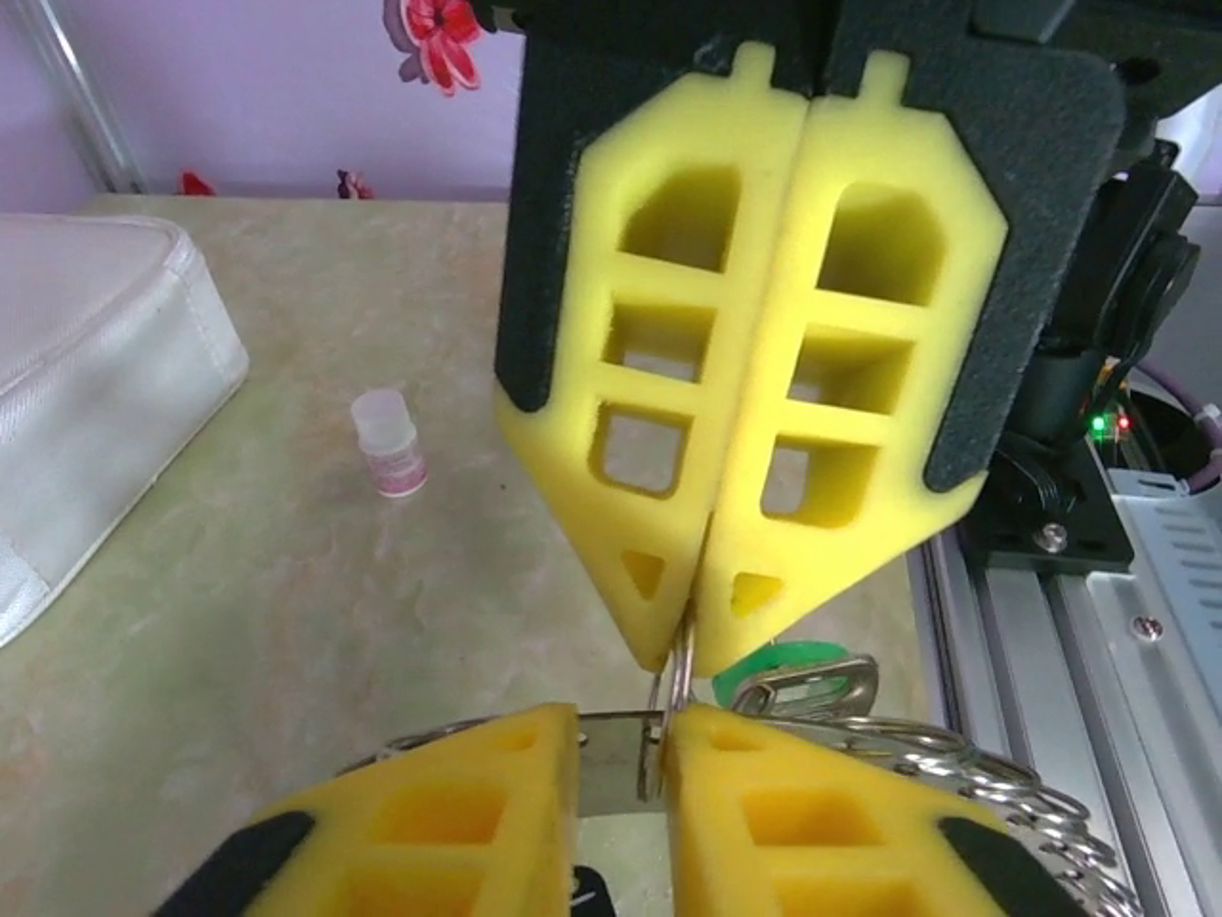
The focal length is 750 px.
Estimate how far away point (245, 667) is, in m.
0.315
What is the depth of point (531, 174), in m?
0.071
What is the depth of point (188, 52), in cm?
66.7
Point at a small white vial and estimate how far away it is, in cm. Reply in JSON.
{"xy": [388, 440], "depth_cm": 36.3}
